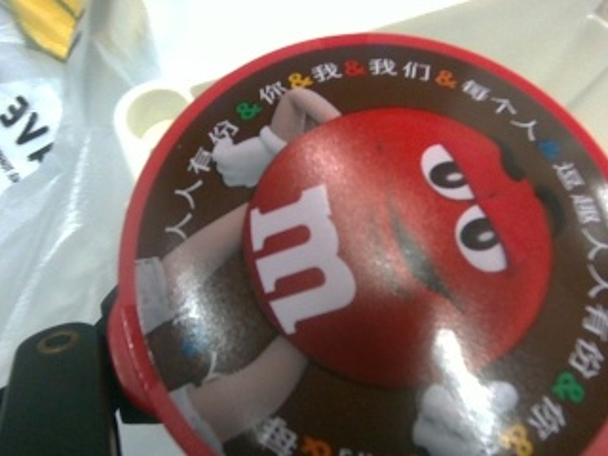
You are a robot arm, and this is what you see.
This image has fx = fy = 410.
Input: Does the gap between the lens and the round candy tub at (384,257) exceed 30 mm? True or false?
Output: true
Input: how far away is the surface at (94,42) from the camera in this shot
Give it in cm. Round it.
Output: 14 cm
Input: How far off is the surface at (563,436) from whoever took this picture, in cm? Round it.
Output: 4 cm
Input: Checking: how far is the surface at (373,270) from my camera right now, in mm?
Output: 42 mm
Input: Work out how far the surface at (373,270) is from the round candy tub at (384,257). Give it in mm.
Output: 2 mm
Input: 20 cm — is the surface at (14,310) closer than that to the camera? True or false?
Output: true
